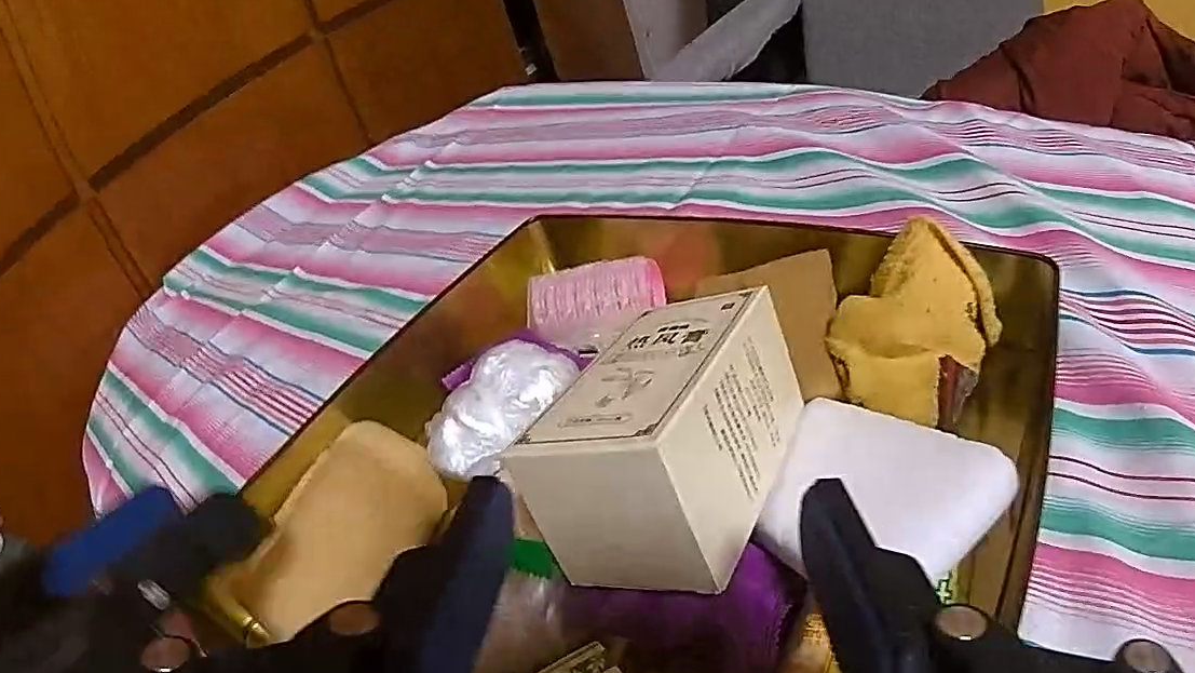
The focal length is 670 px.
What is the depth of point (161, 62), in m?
0.575
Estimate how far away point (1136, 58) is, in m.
0.447
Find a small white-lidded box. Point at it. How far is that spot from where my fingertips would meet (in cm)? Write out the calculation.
Where the fingertips would meet: pixel (657, 500), depth ≈ 12.9 cm
Small white-lidded box: pixel (648, 473), depth ≈ 15.5 cm
Forward = object depth − fingertip depth = 15.5 − 12.9 = 2.6 cm
Right of the fingertips ≈ -0.2 cm
Down from the fingertips ≈ 0.1 cm
Straight-line distance = √(forward² + right² + down²) = √(2.6² + (-0.2)² + 0.1²) = 2.6 cm
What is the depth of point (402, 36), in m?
0.891
